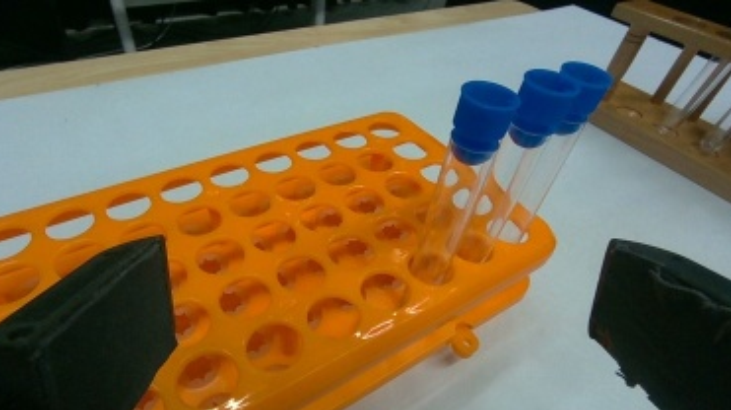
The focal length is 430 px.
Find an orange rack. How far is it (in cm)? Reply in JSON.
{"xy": [286, 217], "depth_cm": 18.0}
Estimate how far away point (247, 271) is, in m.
0.159
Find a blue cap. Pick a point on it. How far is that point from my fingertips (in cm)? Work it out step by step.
Where the fingertips would meet: pixel (377, 265), depth ≈ 11.4 cm
Blue cap: pixel (487, 105), depth ≈ 11.4 cm
Forward = object depth − fingertip depth = 11.4 − 11.4 = 0.0 cm
Right of the fingertips ≈ 2.9 cm
Down from the fingertips ≈ -4.3 cm
Straight-line distance = √(forward² + right² + down²) = √(0.0² + 2.9² + (-4.3)²) = 5.2 cm
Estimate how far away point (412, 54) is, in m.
0.426
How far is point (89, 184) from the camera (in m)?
0.257
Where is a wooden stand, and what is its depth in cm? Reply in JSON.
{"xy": [631, 113], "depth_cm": 34.6}
